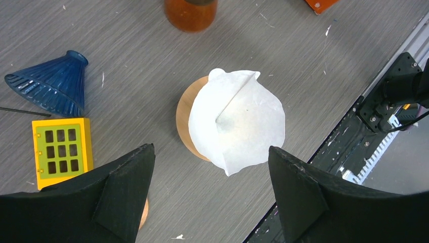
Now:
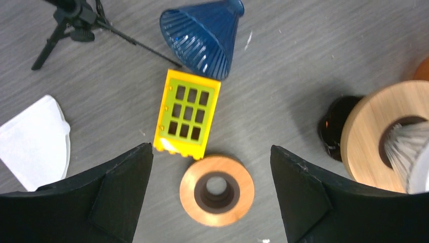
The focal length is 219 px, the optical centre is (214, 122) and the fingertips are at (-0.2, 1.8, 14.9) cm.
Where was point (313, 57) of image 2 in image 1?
[159, 78]
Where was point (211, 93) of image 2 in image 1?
[77, 128]
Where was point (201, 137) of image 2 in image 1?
[80, 167]
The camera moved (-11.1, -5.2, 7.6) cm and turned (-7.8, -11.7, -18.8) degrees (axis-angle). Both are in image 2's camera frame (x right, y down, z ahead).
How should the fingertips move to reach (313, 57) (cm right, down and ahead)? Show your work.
In image 1: (159, 78)
Lens distortion: small
With the camera's turn undone = (159, 78) rotated by (7.8, 11.7, 18.8) degrees = (225, 39)
Disparity in x = 225 - 313 = -88 px
Pixels from centre = 225 - 214 = 11 px
Depth = (focal length * move right - pixels from centre * move ahead) / disparity = (219 * (-11.1) - 11 * 7.6) / (-88) = (-2430.9 - 83.6) / (-88) = -2514.5 / (-88) = 28.6 cm
Right of the camera = (x - centre x) * depth / focal length = (313 - 214) * 28.6 / 219 = 12.9 cm
Down from the camera = (y - centre y) * depth / focal length = (57 - 122) * 28.6 / 219 = -8.5 cm
Offset = (right, down, depth) - fingertips = (12.9, -8.5, 28.6) - (-0.2, 1.8, 14.9) = (13.1, -10.3, 13.7) cm
Would closing now pinch that exact spot? no
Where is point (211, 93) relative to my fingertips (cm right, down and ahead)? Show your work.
In image 1: (77, 128)
Lens distortion: small
With the camera's turn undone = (77, 128) rotated by (7.8, 11.7, 18.8) degrees = (140, 65)
Disparity in x = 140 - 211 = -71 px
Pixels from centre = 140 - 214 = -74 px
Depth = (focal length * move right - pixels from centre * move ahead) / disparity = (219 * (-11.1) - (-74) * 7.6) / (-71) = (-2430.9 - (-562.4)) / (-71) = -1868.5 / (-71) = 26.3 cm
Right of the camera = (x - centre x) * depth / focal length = (211 - 214) * 26.3 / 219 = -0.4 cm
Down from the camera = (y - centre y) * depth / focal length = (93 - 122) * 26.3 / 219 = -3.5 cm
Offset = (right, down, depth) - fingertips = (-0.4, -3.5, 26.3) - (-0.2, 1.8, 14.9) = (-0.2, -5.3, 11.4) cm
Would closing now pinch that exact spot? no
